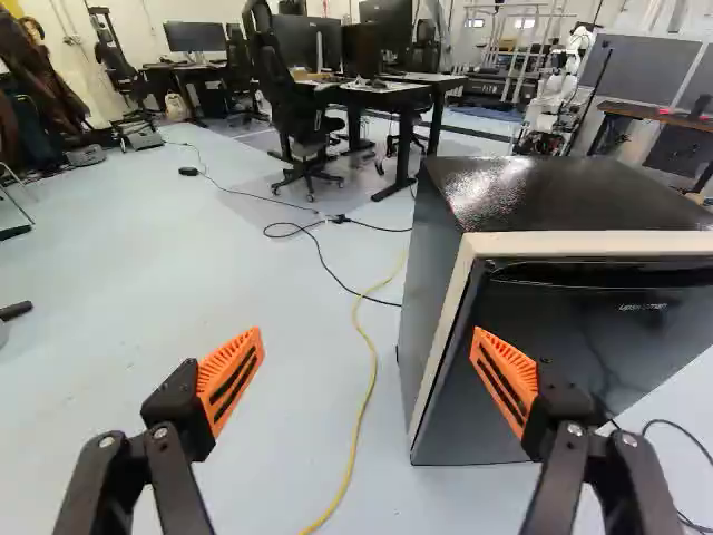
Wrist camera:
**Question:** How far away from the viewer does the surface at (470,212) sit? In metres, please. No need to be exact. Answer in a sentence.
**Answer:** From the viewpoint of this photo, the surface at (470,212) is 0.4 m away.

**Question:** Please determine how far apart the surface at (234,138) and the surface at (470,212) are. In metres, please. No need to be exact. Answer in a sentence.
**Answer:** The distance of the surface at (234,138) from the surface at (470,212) is about 4.3 m.

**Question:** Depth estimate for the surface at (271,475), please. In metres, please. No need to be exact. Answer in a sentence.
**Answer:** The distance between the lens and the surface at (271,475) is 0.8 m.

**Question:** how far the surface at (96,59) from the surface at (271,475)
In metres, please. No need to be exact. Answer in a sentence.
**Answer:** Going straight from the surface at (96,59) to the surface at (271,475) covers 5.9 m.

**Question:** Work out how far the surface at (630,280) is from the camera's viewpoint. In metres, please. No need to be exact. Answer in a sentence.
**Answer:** The distance from the camera to the surface at (630,280) is 0.3 m.

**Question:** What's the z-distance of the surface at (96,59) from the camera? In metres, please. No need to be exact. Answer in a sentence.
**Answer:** The surface at (96,59) sits 3.6 m from the camera.

